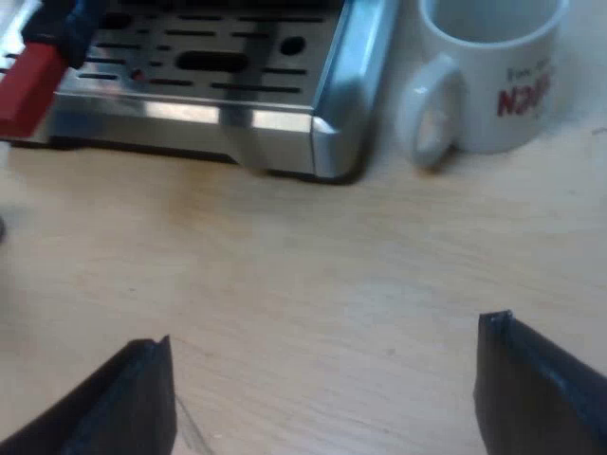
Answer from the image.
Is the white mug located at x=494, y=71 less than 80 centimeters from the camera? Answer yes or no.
yes
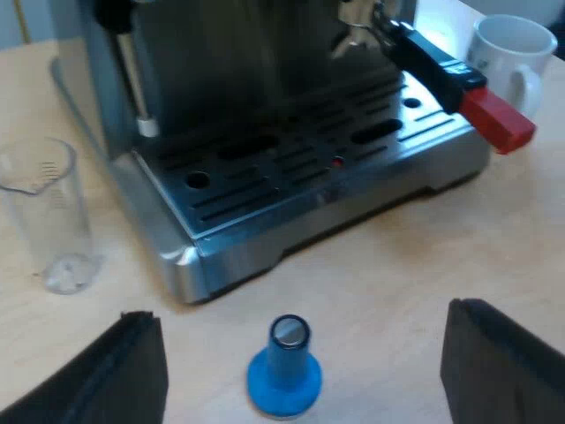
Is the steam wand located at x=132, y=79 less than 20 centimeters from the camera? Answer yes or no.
no
